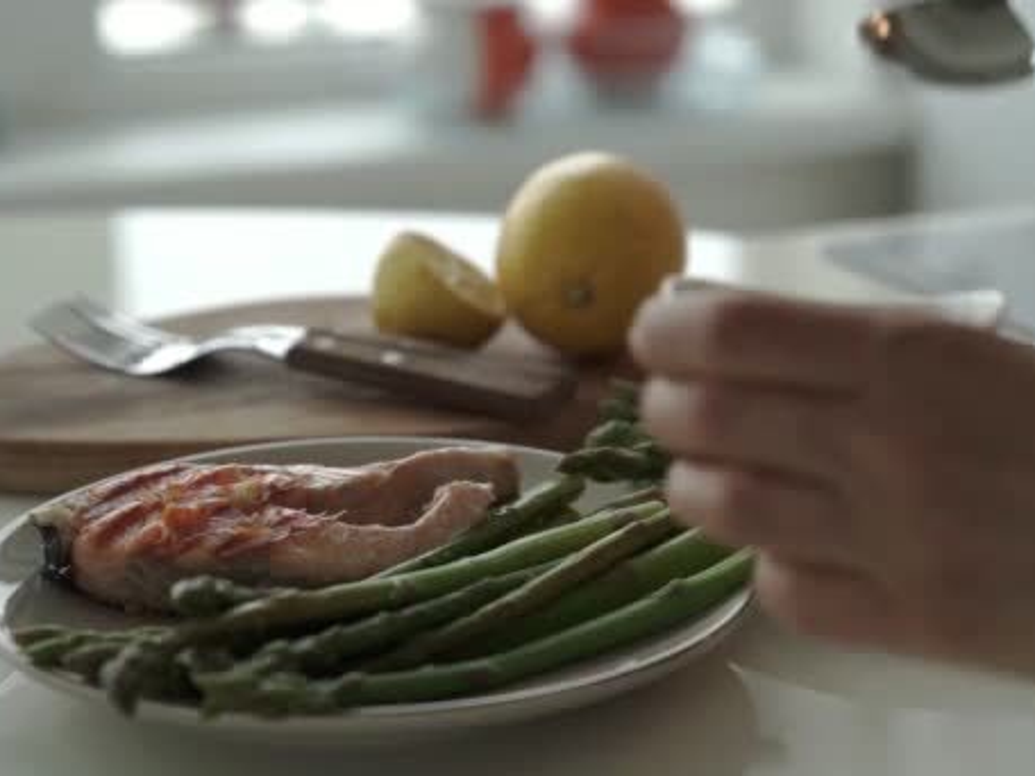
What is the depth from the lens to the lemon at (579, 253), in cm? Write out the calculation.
Opposite edges: (590, 151), (590, 356)
Physical size parallel to the image plane ~ 8.0 cm
Size in pixels = 356 - 151 = 205 px
Focal length ~ 2980 px
Depth = focal length * physical size / size in pixels = 2980 * 8.0 / 205 = 116.3 cm
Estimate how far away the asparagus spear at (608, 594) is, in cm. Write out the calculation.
Opposite edges: (455, 658), (702, 535)
Physical size parallel to the image plane ~ 8.2 cm
Size in pixels = sqrt((702 - 455)**2 + (658 - 535)**2) = 276 px
Depth = focal length * physical size / size in pixels = 2980 * 8.2 / 276 = 88.5 cm
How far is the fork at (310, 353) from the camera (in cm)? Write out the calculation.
Opposite edges: (35, 328), (575, 390)
Physical size parallel to the image plane ~ 20.7 cm
Size in pixels = sqrt((575 - 35)**2 + (390 - 328)**2) = 544 px
Depth = focal length * physical size / size in pixels = 2980 * 20.7 / 544 = 113.4 cm
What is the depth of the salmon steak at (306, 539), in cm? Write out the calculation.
Opposite edges: (53, 558), (522, 481)
Physical size parallel to the image plane ~ 14.6 cm
Size in pixels = sqrt((522 - 53)**2 + (558 - 481)**2) = 475 px
Depth = focal length * physical size / size in pixels = 2980 * 14.6 / 475 = 91.6 cm
